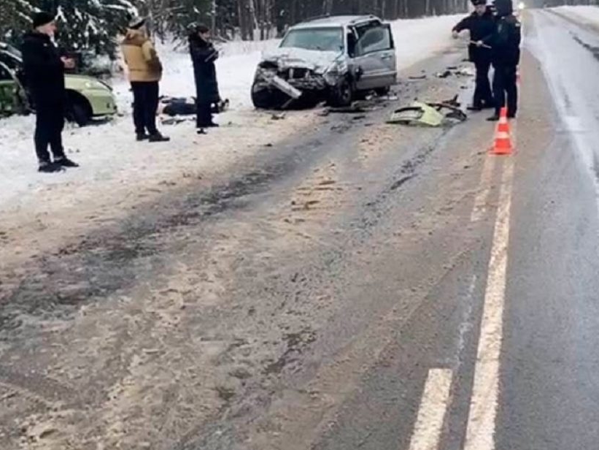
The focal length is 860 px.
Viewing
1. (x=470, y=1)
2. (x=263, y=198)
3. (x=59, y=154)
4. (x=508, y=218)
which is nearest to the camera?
(x=508, y=218)

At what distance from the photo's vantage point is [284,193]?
885 centimetres

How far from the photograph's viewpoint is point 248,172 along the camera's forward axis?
10165mm

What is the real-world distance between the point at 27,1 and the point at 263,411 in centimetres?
2035

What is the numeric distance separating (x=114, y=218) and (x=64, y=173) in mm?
2646

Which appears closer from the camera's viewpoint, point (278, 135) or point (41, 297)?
point (41, 297)

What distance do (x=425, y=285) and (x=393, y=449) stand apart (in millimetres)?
2167

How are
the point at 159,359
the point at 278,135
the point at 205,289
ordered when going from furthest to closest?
the point at 278,135 → the point at 205,289 → the point at 159,359

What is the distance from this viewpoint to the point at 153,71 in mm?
12653

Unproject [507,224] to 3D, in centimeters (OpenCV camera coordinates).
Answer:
(169, 0, 703)

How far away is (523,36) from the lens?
135 feet

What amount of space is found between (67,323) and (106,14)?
21.1 meters

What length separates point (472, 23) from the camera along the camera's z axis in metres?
14.7

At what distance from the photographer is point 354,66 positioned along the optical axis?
55.6 feet

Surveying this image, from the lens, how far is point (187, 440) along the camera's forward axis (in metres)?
3.66

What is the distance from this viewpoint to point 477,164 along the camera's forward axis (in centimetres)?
974

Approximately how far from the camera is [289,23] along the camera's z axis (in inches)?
2300

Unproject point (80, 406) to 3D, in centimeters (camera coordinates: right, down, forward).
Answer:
(-102, 84, 402)

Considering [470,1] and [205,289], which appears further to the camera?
[470,1]

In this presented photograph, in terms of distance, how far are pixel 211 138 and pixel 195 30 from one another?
2.23 meters

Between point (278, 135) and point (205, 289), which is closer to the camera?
point (205, 289)

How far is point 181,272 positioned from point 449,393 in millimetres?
2655

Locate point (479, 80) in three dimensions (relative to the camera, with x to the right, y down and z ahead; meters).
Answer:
(3.07, -2.45, 14.67)
